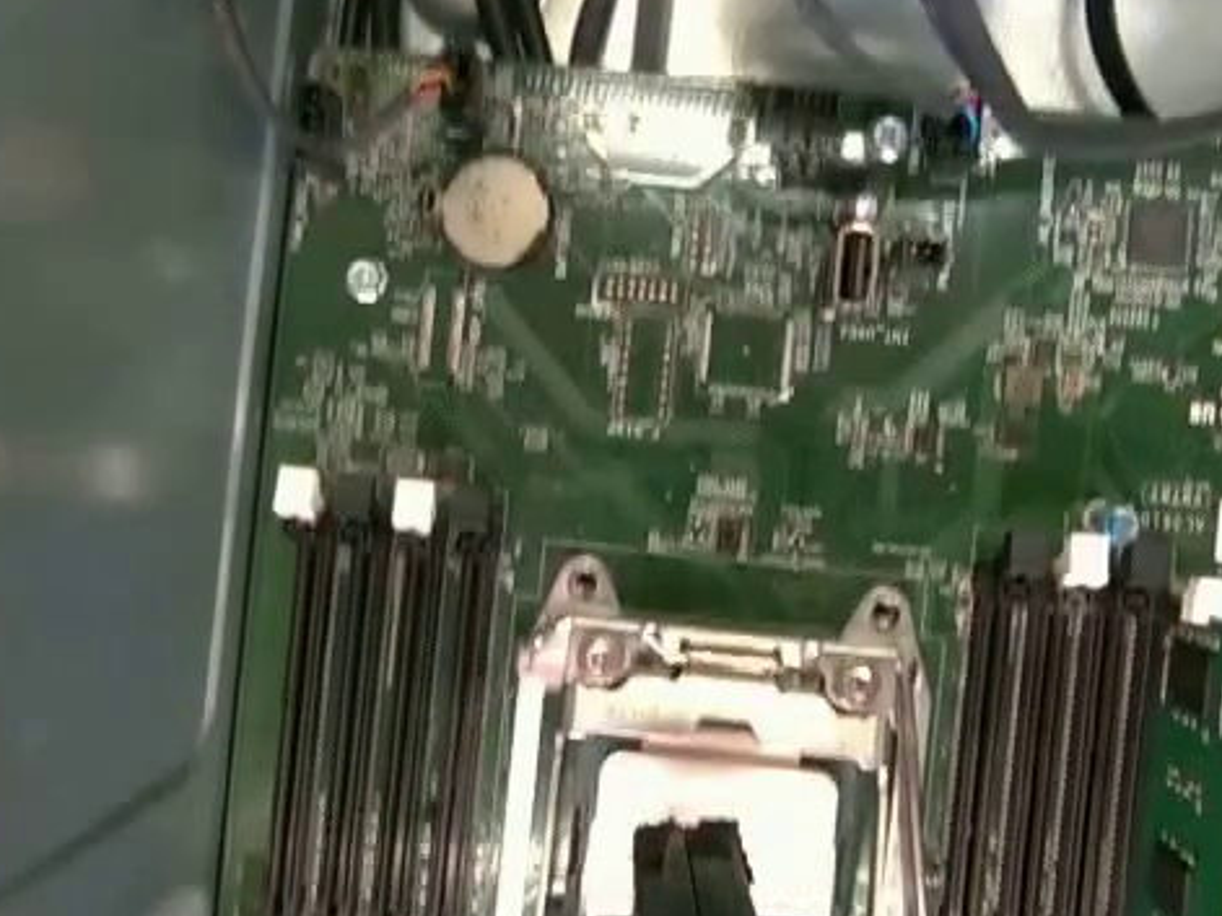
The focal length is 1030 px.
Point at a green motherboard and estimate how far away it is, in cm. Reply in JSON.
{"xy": [787, 403], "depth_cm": 19.2}
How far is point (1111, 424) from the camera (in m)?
0.190
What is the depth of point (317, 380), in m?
0.194
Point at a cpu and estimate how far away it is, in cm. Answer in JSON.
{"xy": [782, 792], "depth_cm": 18.2}
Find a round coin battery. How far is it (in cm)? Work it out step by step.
Position in the image: (494, 211)
Endpoints: (459, 252), (530, 166)
Size in pixels = sqrt((530 - 459)**2 + (252 - 166)**2) = 112 px
Actual size ~ 2.0 cm
Depth = focal length * actual size / size in pixels = 1030 * 2.0 / 112 = 18.4 cm
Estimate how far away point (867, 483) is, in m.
0.191
